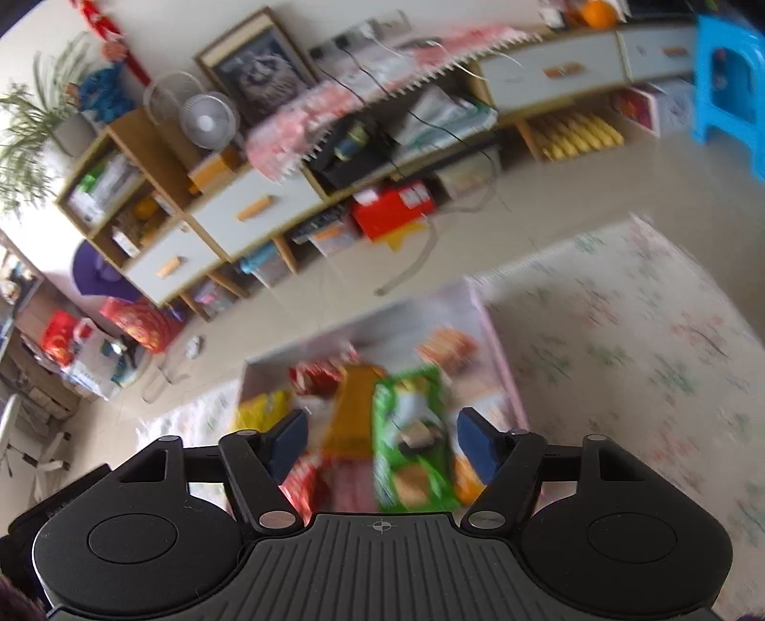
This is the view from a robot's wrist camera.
If someone dragged the box at (399, 206) to the green packet, would that drag bring the object closer to the camera or farther from it?
closer
To land on the green packet, should the box at (399, 206) move up or down on screen?
down
